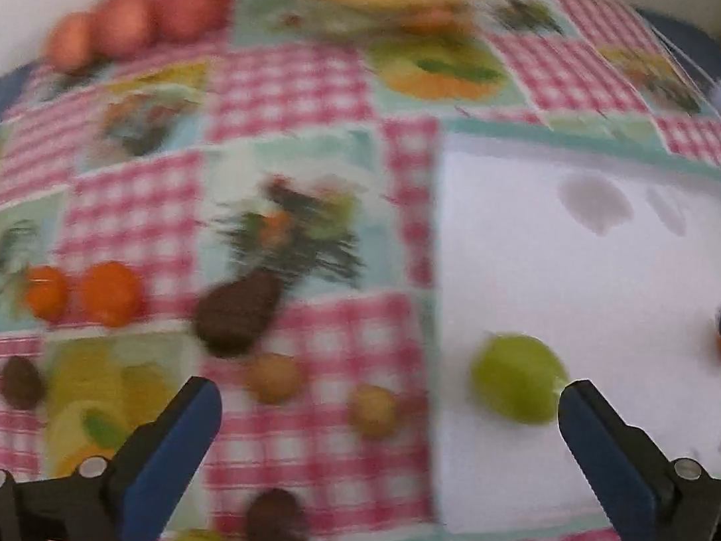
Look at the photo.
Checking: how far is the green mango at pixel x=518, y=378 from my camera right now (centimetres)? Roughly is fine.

17 cm

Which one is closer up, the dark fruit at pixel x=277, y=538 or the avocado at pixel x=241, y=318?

the dark fruit

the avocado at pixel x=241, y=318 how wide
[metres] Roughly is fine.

0.03 m

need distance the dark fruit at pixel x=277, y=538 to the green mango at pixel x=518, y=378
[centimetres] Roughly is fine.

13 cm

